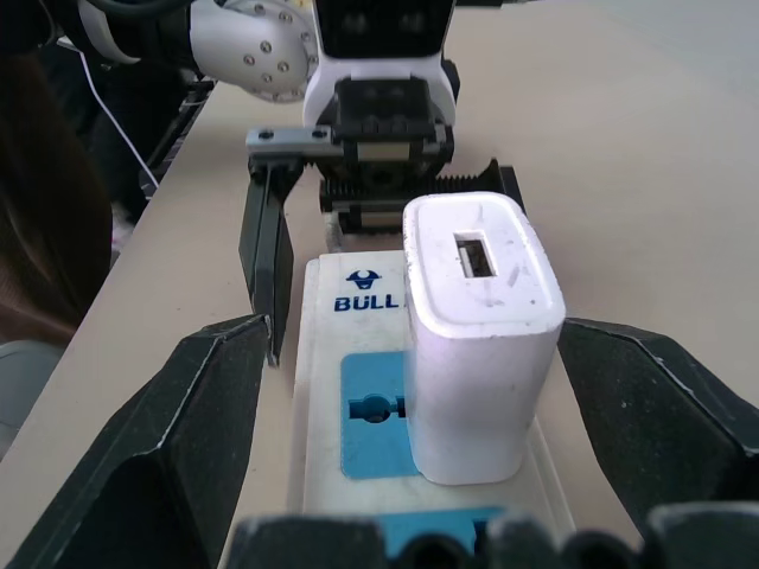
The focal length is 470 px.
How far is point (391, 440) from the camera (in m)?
0.106
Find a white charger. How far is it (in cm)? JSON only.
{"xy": [483, 293], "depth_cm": 8.2}
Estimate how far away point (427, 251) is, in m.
0.092
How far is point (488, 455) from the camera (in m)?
0.092
